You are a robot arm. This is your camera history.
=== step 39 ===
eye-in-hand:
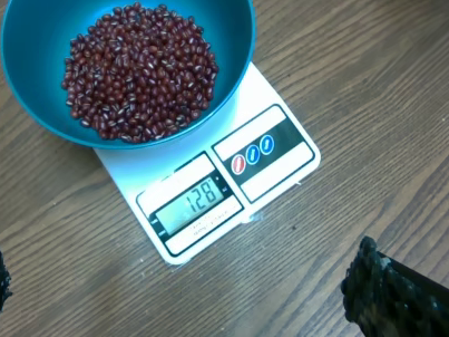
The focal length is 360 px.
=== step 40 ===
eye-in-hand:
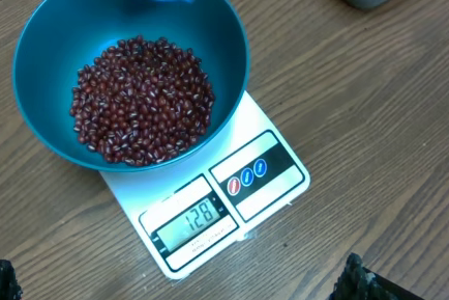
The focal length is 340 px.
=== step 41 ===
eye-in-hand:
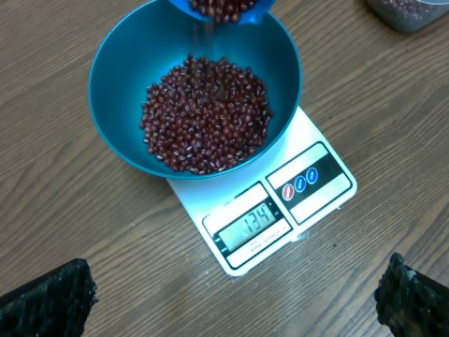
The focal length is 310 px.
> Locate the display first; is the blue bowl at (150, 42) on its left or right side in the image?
left
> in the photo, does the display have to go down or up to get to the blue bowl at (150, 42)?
up
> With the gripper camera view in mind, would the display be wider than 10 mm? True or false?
true
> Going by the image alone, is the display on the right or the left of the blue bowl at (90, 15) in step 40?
right
